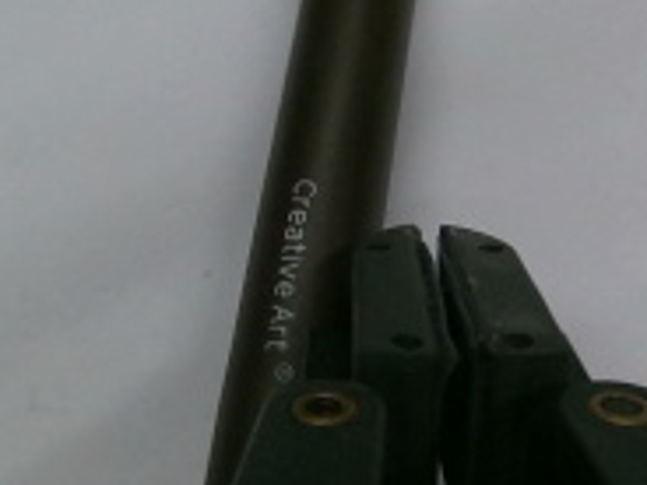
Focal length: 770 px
From the camera's viewpoint, the farther of pixel (356, 79) and pixel (328, 402) is pixel (356, 79).
Pixel (501, 117) sits deeper in the scene than pixel (251, 370), by 3.5 centimetres.
From the look of it, pixel (82, 483) is 11.5 centimetres from the camera.
The distance of pixel (251, 370) from pixel (82, 483) is about 4.0 centimetres.
The camera sees pixel (107, 212) at a depth of 12.9 centimetres.
